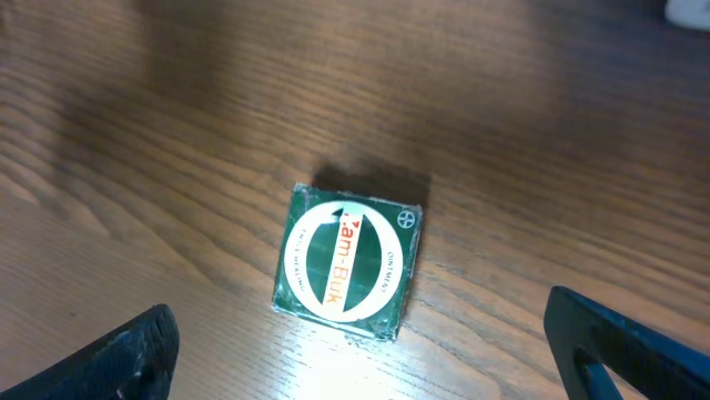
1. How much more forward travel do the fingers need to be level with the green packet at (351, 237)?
About 7.4 centimeters
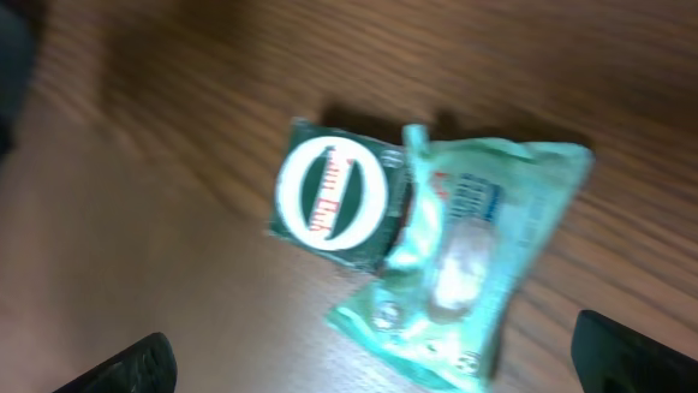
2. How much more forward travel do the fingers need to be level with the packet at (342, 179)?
About 10.7 centimeters
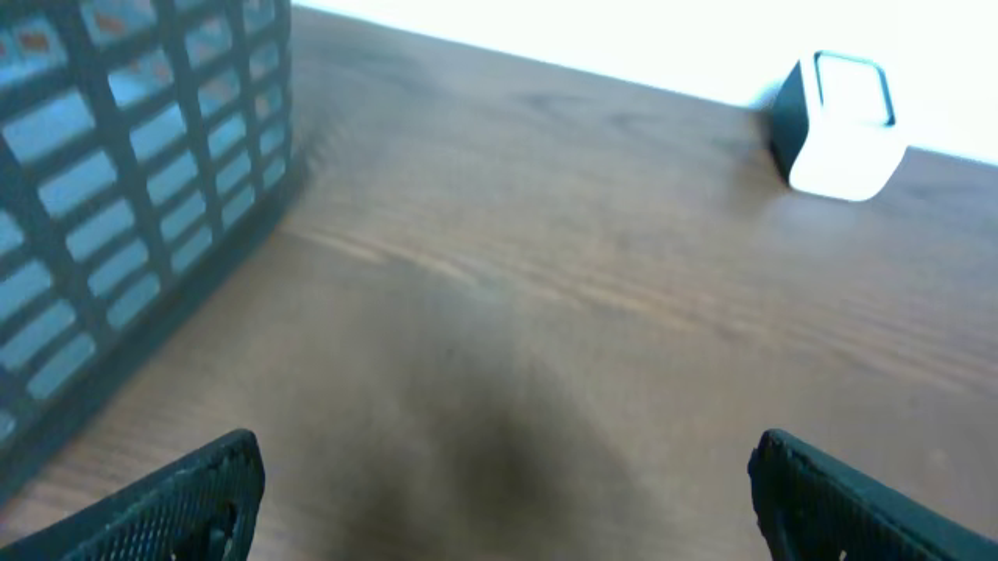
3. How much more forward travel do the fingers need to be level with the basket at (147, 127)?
About 12.4 centimeters
